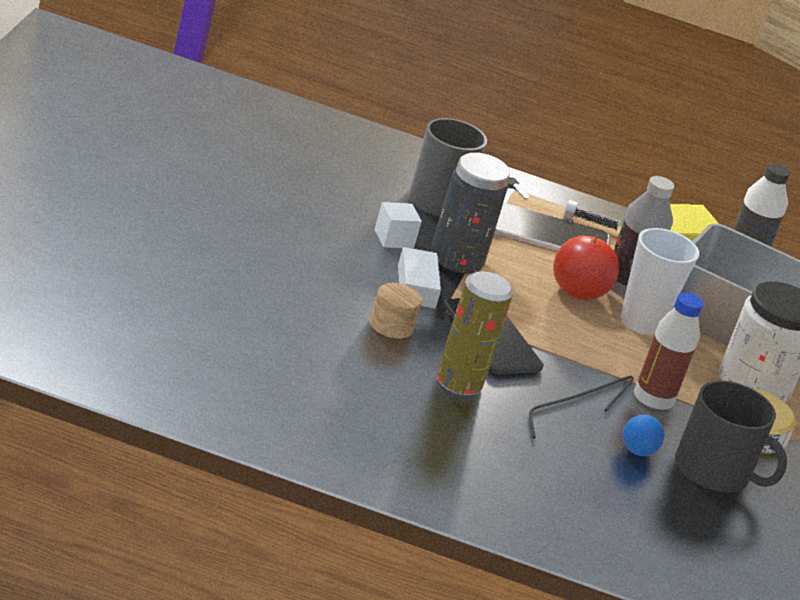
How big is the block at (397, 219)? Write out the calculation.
Real size ~ 5.3 cm
Edge pixels: (396, 247), (399, 203)
Size in the image = sqrt((399 - 396)**2 + (247 - 203)**2) = 44 px
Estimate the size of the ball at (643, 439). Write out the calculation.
Real size ~ 4.3 cm
Edge pixels: (643, 415), (643, 455)
Size in the image = 455 - 415 = 40 px
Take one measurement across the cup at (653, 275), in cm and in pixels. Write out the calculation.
Real size ~ 12.4 cm
Edge pixels: (628, 326), (675, 232)
Size in the image = sqrt((675 - 628)**2 + (326 - 232)**2) = 105 px
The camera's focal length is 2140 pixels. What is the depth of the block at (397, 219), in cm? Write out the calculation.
Depth = focal length * real size / size in the image = 2140 * 5.3 / 44 = 257.8 cm
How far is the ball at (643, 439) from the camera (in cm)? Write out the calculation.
Depth = focal length * real size / size in the image = 2140 * 4.3 / 40 = 230.1 cm
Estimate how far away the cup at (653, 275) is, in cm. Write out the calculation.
Depth = focal length * real size / size in the image = 2140 * 12.4 / 105 = 252.7 cm
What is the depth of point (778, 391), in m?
2.46
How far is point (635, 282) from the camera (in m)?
2.52
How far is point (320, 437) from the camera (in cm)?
221.5
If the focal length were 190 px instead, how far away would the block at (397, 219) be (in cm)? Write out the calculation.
Depth = focal length * real size / size in the image = 190 * 5.3 / 44 = 22.9 cm
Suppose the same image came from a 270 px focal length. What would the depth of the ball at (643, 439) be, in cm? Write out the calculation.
Depth = focal length * real size / size in the image = 270 * 4.3 / 40 = 29.0 cm
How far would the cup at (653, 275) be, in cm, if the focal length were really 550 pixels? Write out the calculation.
Depth = focal length * real size / size in the image = 550 * 12.4 / 105 = 65.0 cm
